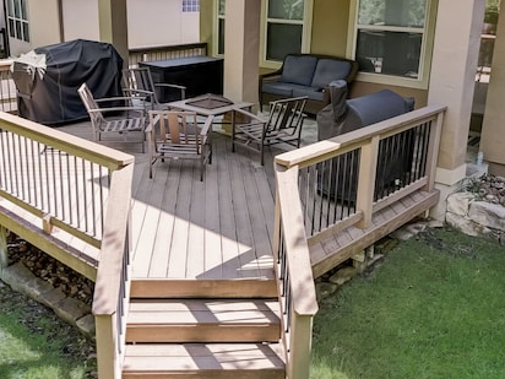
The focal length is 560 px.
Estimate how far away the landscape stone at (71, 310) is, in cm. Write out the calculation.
Edge pixels: (59, 301), (81, 318)
Real size ≈ 24.3 cm
Apparent size = √((81 - 59)² + (318 - 301)²) = 28 px
Depth = focal length · real size / apparent size = 560 · 24.3 / 28 = 486.0 cm
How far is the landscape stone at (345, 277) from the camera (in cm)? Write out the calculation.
Edge pixels: (330, 283), (355, 268)
Real size ≈ 26.8 cm
Apparent size = √((355 - 330)² + (283 - 268)²) = 29 px
Depth = focal length · real size / apparent size = 560 · 26.8 / 29 = 517.5 cm
